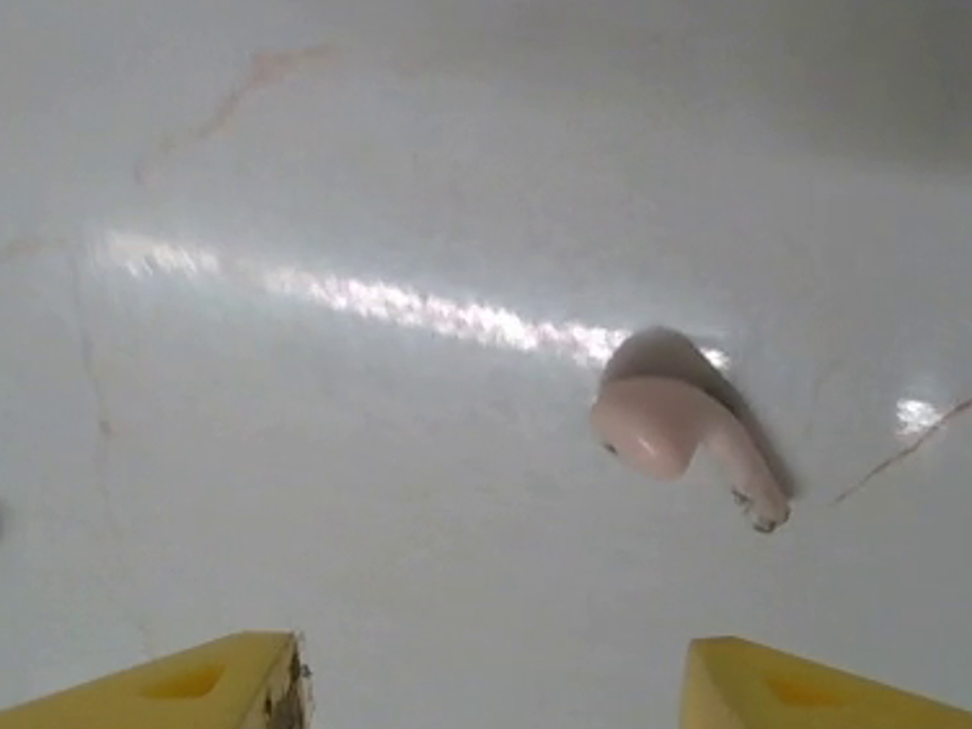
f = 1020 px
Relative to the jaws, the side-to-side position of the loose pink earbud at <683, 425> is 0.027 m to the right.
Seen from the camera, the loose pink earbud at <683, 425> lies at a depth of 0.143 m.
